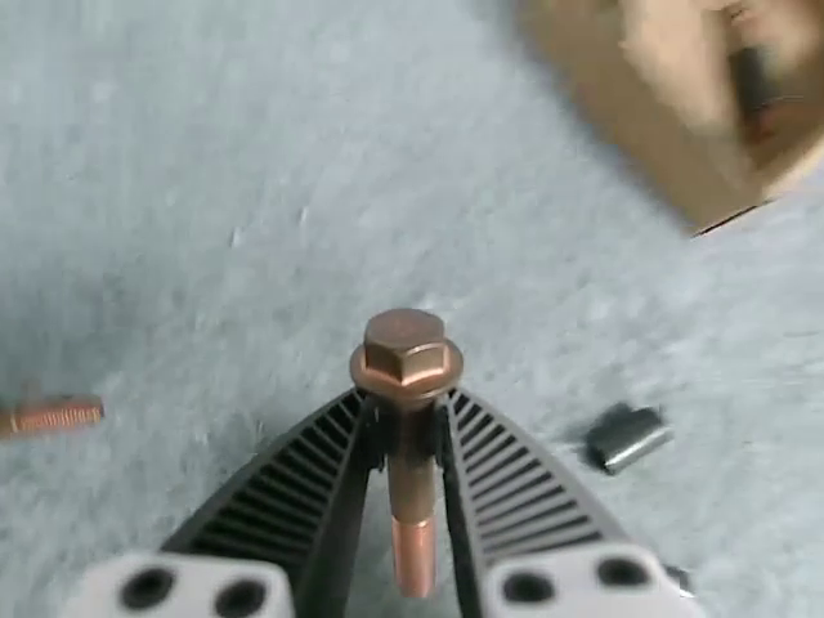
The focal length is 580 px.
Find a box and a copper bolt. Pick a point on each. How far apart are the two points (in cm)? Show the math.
Box: at (645, 63), depth ~ 25.2 cm
Copper bolt: at (65, 412), depth ~ 22.4 cm
Offset in the image plane ~ 27.5 cm
Depth offset = 25.2 - 22.4 = 2.8 cm
Distance = sqrt(offset in the image plane**2 + depth offset**2) = sqrt(27.5**2 + 2.8**2) = 27.6 cm
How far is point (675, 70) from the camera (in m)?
0.308
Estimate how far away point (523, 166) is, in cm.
28.3
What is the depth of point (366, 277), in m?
0.258
